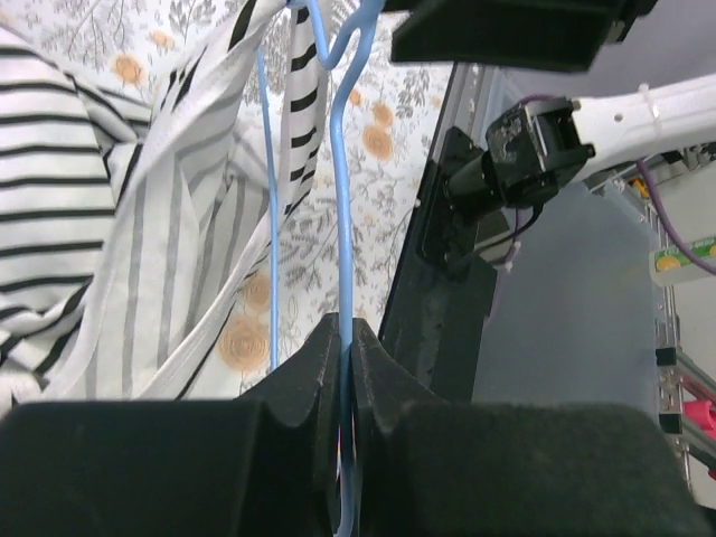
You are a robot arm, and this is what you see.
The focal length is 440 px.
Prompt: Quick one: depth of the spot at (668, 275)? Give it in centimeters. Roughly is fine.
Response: 74 cm

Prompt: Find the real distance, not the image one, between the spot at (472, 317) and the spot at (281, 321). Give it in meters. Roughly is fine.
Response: 0.22 m

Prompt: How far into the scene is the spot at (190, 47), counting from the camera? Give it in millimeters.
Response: 370 mm

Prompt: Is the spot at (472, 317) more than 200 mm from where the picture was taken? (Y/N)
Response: Y

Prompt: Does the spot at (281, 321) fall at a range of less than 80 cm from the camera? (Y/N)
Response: Y

